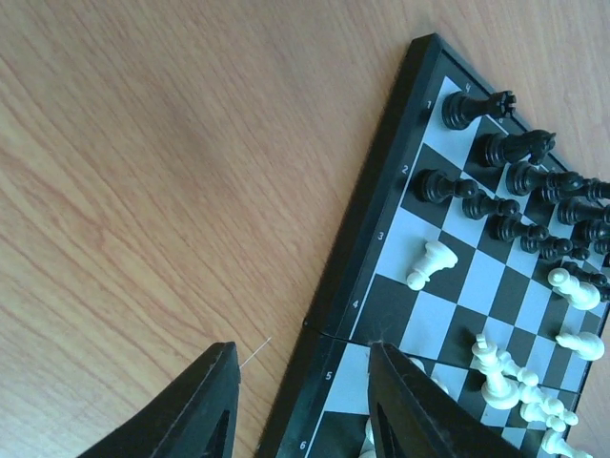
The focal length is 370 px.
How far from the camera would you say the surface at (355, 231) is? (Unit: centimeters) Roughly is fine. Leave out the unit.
16
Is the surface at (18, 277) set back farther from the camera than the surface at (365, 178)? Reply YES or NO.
NO
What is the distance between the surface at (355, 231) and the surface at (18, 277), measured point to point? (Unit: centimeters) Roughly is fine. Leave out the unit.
12
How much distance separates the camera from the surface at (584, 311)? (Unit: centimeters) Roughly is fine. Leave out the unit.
28
